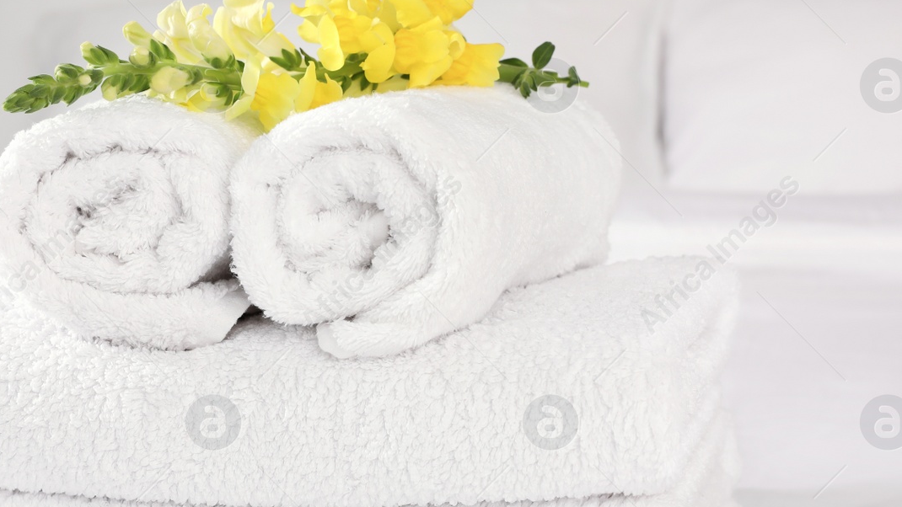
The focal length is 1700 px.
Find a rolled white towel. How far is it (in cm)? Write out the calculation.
Pixel: (416, 211)
Edge pixels: (233, 252), (619, 165)
Apparent size = √((619 - 233)² + (252 - 165)²) = 396 px
Physical size ≈ 14.0 cm
Depth = focal length · physical size / apparent size = 1700 · 14.0 / 396 = 60.1 cm
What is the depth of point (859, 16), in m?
1.389
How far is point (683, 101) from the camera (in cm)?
147.3
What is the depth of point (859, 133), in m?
1.337
